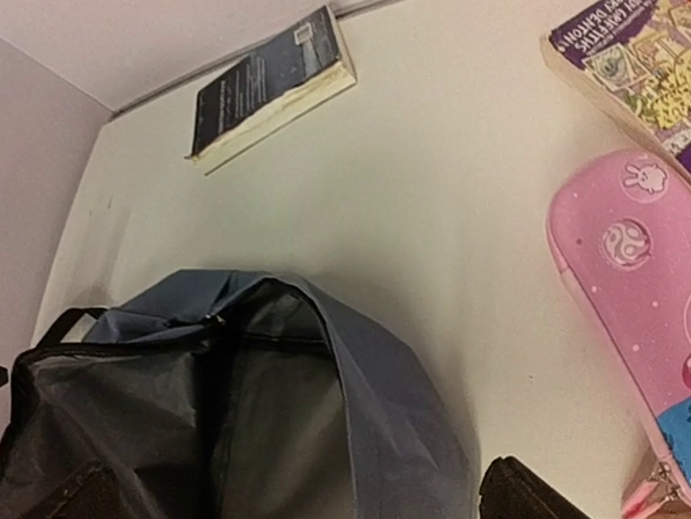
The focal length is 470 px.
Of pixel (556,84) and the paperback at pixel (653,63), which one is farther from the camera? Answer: Pixel (556,84) is further.
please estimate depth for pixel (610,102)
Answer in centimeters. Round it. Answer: It's about 28 centimeters away.
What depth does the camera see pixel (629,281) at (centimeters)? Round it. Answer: Roughly 23 centimeters.
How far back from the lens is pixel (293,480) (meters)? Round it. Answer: Approximately 0.31 meters.
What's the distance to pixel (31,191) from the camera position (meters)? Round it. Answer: It's roughly 0.68 meters from the lens.
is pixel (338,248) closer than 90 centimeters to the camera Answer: yes
